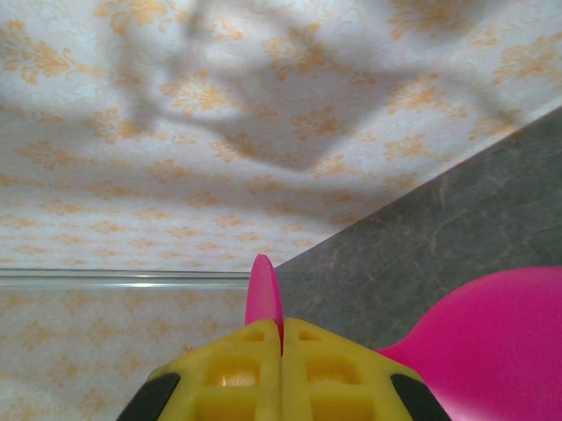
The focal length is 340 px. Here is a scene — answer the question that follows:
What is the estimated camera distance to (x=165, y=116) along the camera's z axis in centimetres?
31.9

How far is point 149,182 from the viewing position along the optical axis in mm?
433

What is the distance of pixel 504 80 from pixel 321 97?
0.168 metres

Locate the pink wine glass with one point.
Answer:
[492, 324]

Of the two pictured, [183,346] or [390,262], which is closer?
[390,262]

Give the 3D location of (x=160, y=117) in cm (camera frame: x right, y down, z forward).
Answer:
(-11.7, -8.4, 32.1)

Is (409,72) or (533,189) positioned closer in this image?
(409,72)

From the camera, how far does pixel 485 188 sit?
41.1cm

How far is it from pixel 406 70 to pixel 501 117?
0.149 metres

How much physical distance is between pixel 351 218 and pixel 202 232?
268 millimetres

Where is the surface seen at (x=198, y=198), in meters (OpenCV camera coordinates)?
(-0.122, -0.013, 0.489)

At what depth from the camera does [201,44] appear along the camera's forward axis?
0.249 meters

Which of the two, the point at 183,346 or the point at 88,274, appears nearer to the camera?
the point at 88,274

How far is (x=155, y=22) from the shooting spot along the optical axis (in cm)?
23.0

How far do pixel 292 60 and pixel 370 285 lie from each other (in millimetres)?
417

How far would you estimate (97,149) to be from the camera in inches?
14.03

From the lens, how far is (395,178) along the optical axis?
18.81 inches

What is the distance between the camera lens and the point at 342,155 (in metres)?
0.412
